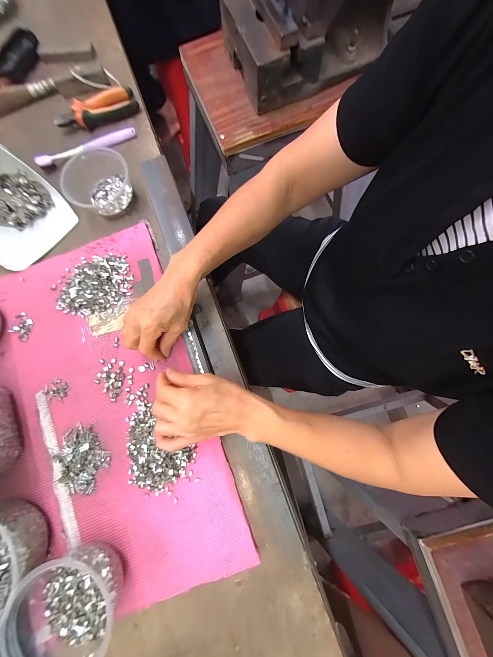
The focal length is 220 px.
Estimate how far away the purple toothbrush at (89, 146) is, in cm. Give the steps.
Opposite edges: (36, 164), (135, 132)
Physical size across the view ≈ 19.2 cm
Size in the image = √((135 - 36)² + (164 - 132)²) = 104 px
Distance from the camera = focal length · physical size / size in the image = 220 · 19.2 / 104 = 40.6 cm
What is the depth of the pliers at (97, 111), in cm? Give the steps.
Opposite edges: (54, 123), (135, 98)
Physical size across the view ≈ 16.0 cm
Size in the image = √((135 - 54)² + (123 - 98)²) = 85 px
Distance from the camera = focal length · physical size / size in the image = 220 · 16.0 / 85 = 41.4 cm
